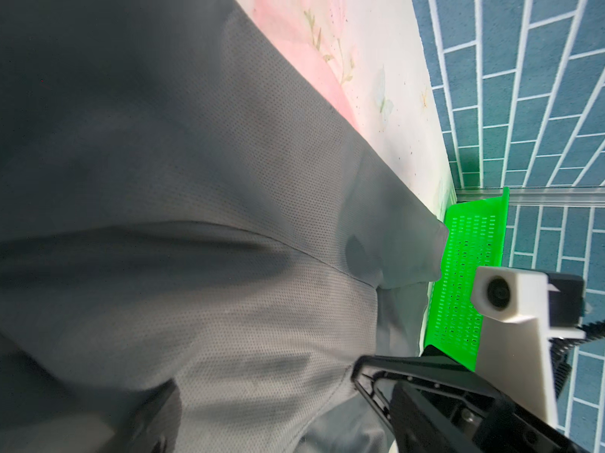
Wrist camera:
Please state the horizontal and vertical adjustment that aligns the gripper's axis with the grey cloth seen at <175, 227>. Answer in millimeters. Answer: 35 millimeters to the left and 55 millimeters up
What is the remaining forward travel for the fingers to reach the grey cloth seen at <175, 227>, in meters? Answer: 0.018 meters
